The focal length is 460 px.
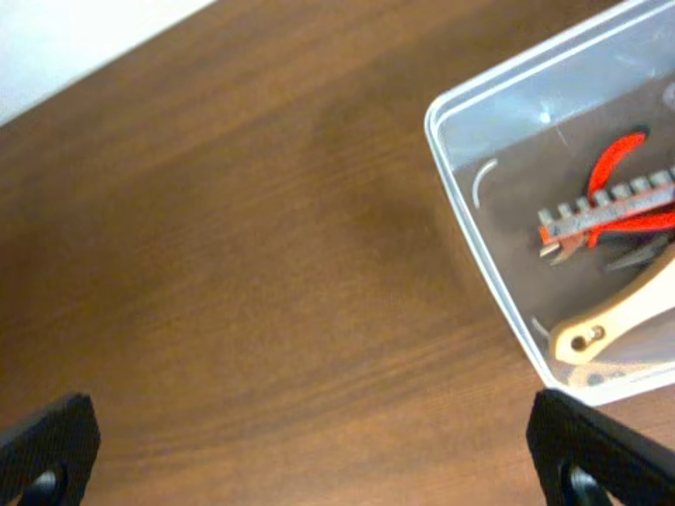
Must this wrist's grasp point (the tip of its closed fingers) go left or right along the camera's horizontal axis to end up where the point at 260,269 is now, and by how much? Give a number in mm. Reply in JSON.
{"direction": "left", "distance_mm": 61}

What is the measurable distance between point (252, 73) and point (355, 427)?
12.97 inches

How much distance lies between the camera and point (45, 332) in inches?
17.51

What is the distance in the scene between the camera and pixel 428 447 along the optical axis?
1.090 ft

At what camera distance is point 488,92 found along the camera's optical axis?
0.903 feet

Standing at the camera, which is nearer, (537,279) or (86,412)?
(86,412)

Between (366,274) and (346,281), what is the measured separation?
0.056 ft

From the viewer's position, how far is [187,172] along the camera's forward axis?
432 mm

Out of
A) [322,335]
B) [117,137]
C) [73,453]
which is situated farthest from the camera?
[117,137]

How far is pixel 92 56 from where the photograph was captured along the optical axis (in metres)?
0.476

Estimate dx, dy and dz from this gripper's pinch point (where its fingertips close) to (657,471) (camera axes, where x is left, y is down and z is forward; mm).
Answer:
(-49, -4, -31)

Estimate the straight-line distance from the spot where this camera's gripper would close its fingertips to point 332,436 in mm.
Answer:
279

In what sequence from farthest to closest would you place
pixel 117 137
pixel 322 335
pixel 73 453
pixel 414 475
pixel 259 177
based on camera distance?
pixel 117 137, pixel 259 177, pixel 322 335, pixel 414 475, pixel 73 453

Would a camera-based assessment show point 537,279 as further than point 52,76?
No

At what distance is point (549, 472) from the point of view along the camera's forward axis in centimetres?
9.0

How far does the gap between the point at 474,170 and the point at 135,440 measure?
36.9 cm

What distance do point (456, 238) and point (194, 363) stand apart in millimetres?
244

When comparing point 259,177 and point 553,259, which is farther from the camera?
point 259,177

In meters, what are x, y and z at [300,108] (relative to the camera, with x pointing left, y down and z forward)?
(0.034, -0.130, 0.411)

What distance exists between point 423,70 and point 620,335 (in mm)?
250

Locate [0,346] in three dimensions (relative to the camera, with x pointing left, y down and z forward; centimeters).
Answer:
(35.2, 9.8, 45.8)

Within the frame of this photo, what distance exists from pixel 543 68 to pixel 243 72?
27.3 cm

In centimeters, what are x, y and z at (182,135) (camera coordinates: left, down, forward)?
(15.3, -11.5, 44.1)

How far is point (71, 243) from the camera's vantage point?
0.456 meters

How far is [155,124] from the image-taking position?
0.453 meters

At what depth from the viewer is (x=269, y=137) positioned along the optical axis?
41.4 centimetres

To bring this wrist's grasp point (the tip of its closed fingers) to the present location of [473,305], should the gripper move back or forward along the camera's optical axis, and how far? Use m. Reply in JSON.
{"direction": "forward", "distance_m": 0.247}
